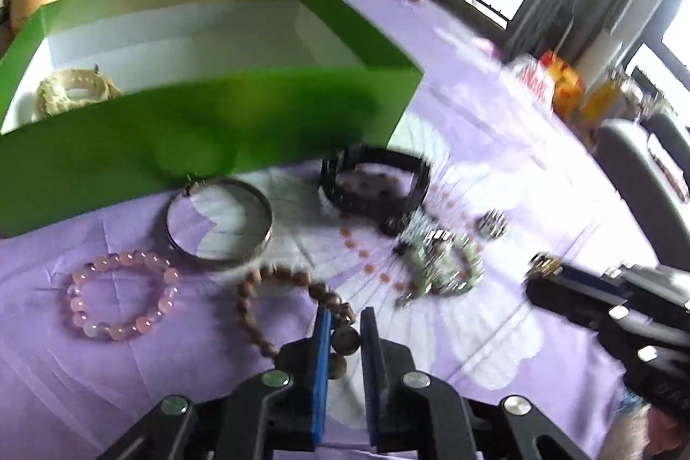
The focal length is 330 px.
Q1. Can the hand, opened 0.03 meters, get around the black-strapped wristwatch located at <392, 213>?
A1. No.

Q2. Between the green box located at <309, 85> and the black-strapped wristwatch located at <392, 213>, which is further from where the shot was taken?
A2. The black-strapped wristwatch.

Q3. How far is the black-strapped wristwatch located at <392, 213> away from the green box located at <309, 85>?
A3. Approximately 8.8 centimeters.

